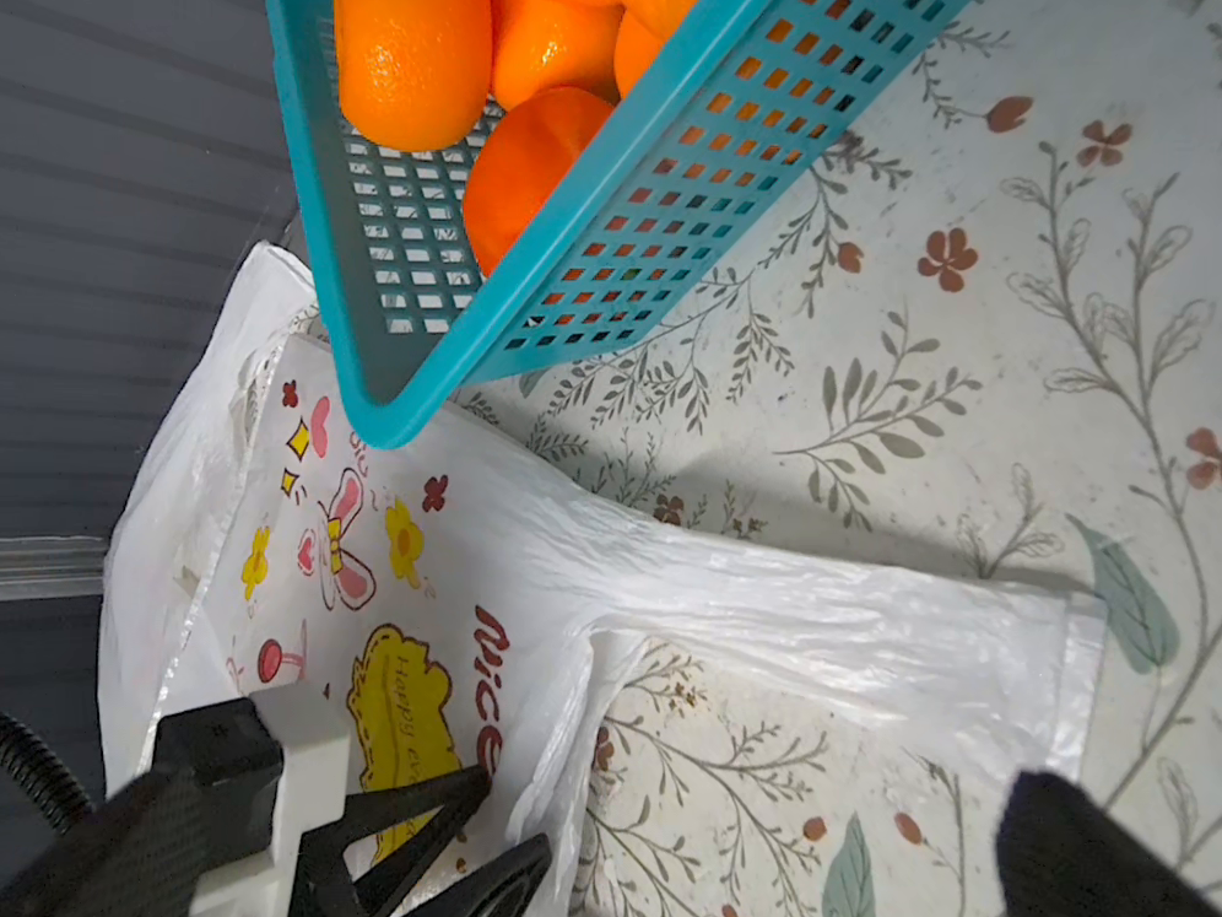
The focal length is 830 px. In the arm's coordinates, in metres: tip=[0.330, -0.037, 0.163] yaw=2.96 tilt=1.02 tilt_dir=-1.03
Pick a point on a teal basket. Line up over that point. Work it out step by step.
Teal basket: at (803, 49)
Spot straight below the gripper: (1074, 691)
Offset right in the picture ≈ -0.027 m
Offset up in the picture ≈ 0.143 m
Picture right, in the arm's axes = (cos(yaw), sin(yaw)) = (cos(2.96), sin(2.96)) = (-0.984, 0.181)
Picture up, in the arm's axes = (-sin(yaw), cos(yaw)) = (-0.181, -0.984)
Move = offset right · picture right + offset up · picture up = -0.027 · (-0.984, 0.181) + 0.143 · (-0.181, -0.984) = (0.001, -0.146) m
Target = tip + move = (0.330, -0.037) + (0.001, -0.146) = (0.331, -0.183) m
Distance to move = √(0.001² + (-0.146)²) = 0.146 m
Lined up before the move (within 0.02 m)? 0.146 ≥ 0.02, so no
